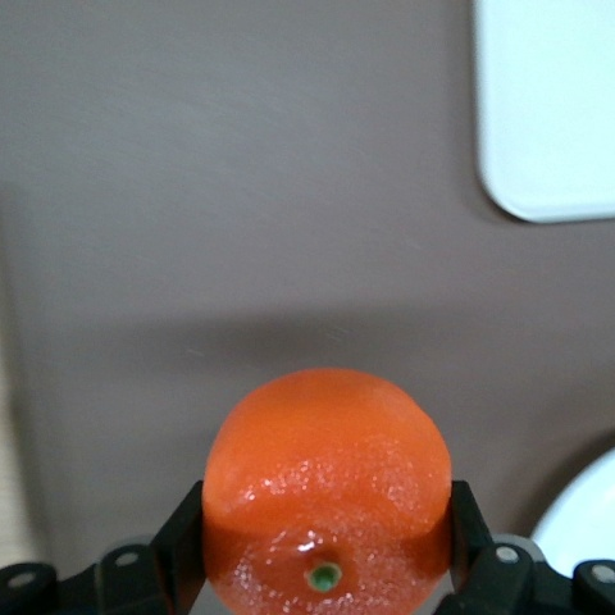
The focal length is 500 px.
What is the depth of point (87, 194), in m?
0.246
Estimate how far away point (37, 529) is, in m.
0.263
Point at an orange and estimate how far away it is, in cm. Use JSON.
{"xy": [326, 492], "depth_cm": 12.1}
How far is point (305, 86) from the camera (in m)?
0.262
